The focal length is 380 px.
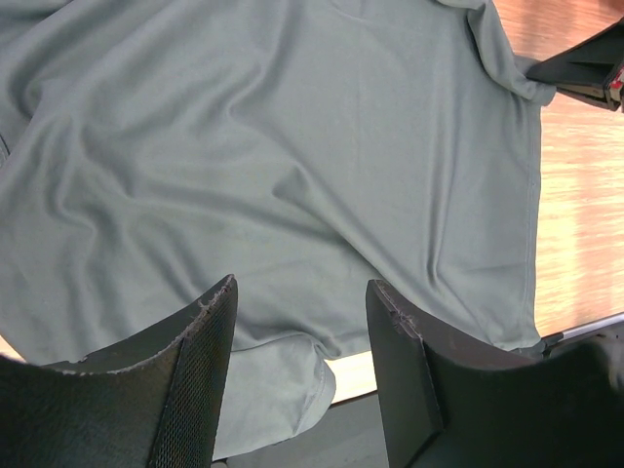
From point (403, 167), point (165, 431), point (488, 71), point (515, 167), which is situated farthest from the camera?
point (515, 167)

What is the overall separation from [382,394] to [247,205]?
0.22 m

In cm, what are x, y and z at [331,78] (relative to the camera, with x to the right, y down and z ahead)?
(1.7, -14.0, 33.8)

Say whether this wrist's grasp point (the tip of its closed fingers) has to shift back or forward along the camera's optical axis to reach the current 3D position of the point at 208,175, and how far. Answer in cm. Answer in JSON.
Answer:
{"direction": "forward", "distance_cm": 14.9}

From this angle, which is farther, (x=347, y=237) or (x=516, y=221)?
(x=516, y=221)

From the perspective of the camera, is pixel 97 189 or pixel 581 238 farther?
pixel 581 238

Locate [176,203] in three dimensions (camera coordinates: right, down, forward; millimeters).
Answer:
(-103, -25, 289)

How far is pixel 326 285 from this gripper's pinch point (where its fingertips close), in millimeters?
202

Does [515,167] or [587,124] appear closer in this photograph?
[515,167]

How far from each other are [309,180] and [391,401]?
248mm

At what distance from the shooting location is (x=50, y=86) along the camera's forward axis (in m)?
0.25

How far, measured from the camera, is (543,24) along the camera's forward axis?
0.45 metres

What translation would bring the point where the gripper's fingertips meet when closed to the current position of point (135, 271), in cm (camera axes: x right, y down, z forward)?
(-12.7, 0.8, 13.0)

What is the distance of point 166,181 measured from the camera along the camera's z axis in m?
0.28

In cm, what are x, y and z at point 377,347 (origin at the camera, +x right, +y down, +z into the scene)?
(2.1, 3.6, 12.5)

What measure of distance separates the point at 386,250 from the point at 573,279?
1.028 feet

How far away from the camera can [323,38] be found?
332mm

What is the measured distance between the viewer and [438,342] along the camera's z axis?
8.3 cm

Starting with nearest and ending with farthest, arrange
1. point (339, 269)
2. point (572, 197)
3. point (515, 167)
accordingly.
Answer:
point (339, 269) → point (515, 167) → point (572, 197)

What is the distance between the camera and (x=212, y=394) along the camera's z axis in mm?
107

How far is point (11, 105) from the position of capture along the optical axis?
242mm

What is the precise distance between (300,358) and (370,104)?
242 millimetres

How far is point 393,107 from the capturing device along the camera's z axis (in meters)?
0.37

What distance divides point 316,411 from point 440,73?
354mm

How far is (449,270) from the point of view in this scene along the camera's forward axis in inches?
16.28

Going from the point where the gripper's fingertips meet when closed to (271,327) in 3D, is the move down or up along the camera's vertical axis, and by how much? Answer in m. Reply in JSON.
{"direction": "down", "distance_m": 0.060}

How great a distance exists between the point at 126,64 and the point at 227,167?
99mm
